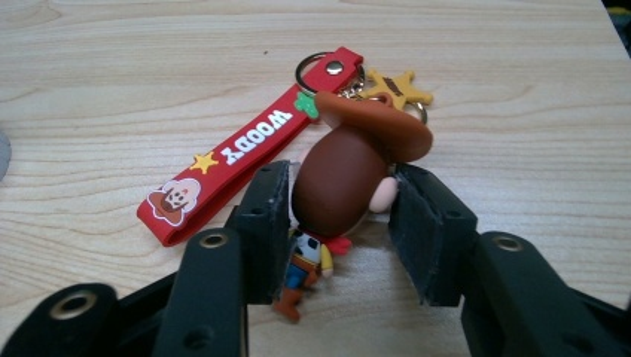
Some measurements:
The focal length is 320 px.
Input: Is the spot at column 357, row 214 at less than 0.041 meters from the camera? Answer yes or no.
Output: No.
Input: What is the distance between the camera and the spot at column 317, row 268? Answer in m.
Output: Approximately 0.091 meters.
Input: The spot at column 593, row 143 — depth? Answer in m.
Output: Approximately 0.117 meters.
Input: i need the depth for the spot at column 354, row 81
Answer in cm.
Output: Approximately 14.1 centimeters.
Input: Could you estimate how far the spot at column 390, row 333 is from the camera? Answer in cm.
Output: Approximately 9.6 centimeters.
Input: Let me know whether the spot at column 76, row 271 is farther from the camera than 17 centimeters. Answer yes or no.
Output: No.
